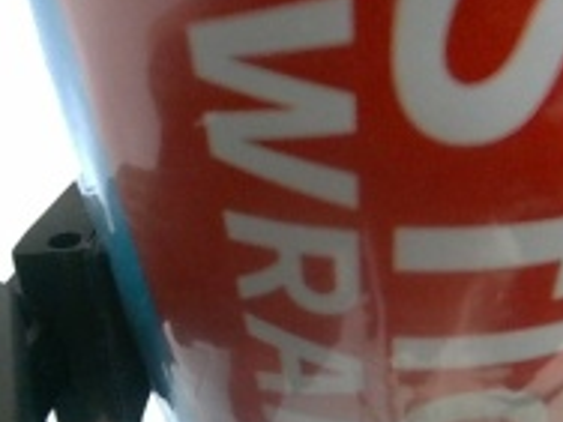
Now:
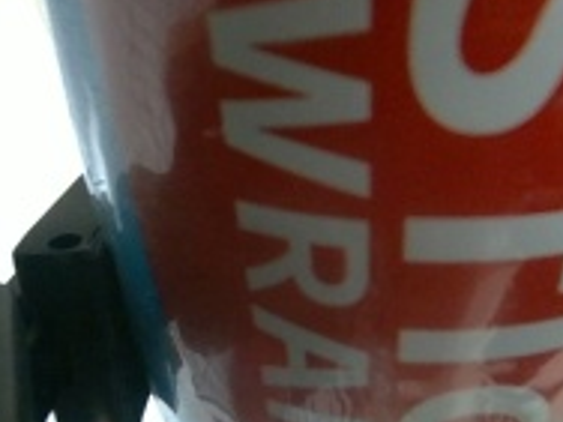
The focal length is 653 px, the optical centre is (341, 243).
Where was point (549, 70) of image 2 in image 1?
moved
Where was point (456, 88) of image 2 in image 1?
moved
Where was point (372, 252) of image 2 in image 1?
moved
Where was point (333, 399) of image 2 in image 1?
moved
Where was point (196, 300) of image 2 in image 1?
on the gripper
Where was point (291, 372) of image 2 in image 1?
moved
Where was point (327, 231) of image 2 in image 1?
moved
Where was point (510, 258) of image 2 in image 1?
moved
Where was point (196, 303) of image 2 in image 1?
on the gripper
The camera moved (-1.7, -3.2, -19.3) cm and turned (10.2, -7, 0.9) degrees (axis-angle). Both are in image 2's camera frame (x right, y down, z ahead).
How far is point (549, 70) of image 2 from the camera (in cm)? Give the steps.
Same point in image 1: it moved, so can't triangulate
Depth ≈ 4.8 cm
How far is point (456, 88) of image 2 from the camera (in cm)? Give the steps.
Same point in image 1: it moved, so can't triangulate
Depth ≈ 4.9 cm
